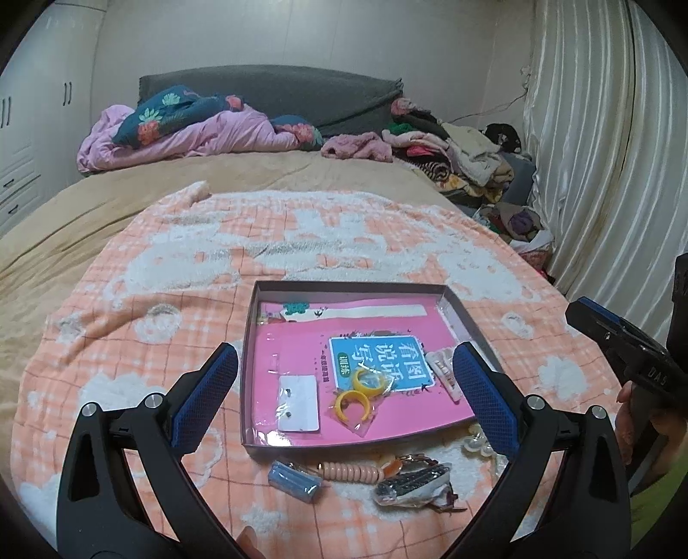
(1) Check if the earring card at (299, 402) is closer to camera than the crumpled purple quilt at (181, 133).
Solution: Yes.
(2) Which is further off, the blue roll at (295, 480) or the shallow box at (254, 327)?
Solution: It would be the shallow box.
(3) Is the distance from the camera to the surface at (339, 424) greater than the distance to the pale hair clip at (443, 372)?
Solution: No.
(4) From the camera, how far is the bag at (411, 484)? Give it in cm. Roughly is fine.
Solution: The camera is 17 cm from the bag at (411, 484).
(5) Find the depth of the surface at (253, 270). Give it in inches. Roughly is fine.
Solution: It's 17 in away.
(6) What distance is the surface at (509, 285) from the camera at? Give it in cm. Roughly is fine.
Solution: 52 cm or so.
